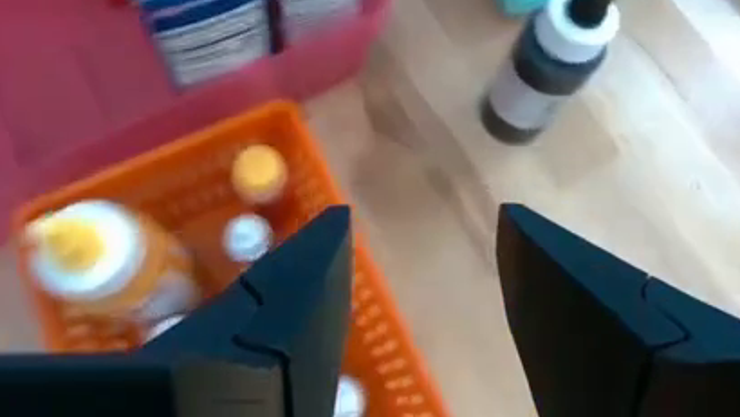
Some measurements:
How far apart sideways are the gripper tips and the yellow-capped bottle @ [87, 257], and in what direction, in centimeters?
9.3 cm to the left
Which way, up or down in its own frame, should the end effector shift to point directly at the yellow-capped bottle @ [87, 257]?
Down
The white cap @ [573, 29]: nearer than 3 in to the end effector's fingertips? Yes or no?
No
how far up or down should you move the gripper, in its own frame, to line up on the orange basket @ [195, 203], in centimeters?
6.3 cm down
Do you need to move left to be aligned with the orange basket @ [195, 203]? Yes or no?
Yes
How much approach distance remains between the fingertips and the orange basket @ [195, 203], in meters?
0.136 m
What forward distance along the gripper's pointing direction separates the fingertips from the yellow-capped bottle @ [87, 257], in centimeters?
4.5 cm
